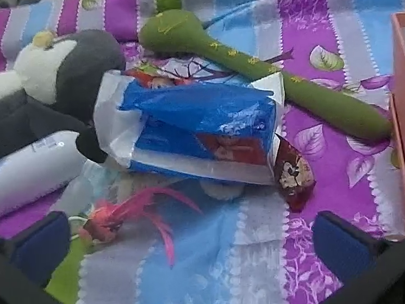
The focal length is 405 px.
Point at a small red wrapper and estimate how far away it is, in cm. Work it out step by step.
Location: (294, 175)
Edges: (277, 182), (308, 162)
Size in the image = sqrt((308 - 277)^2 + (182 - 162)^2) = 37 px
True size: about 3.1 cm
Distance = focal length * true size / size in the image = 405 * 3.1 / 37 = 33.9 cm
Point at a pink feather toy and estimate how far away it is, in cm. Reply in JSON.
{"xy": [130, 212], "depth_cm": 33.7}
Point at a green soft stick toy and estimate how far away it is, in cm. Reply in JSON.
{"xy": [240, 60], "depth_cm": 50.3}
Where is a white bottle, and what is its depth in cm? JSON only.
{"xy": [5, 185], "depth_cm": 39.9}
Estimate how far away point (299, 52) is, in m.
0.508
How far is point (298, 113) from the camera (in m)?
0.423
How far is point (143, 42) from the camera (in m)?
0.632
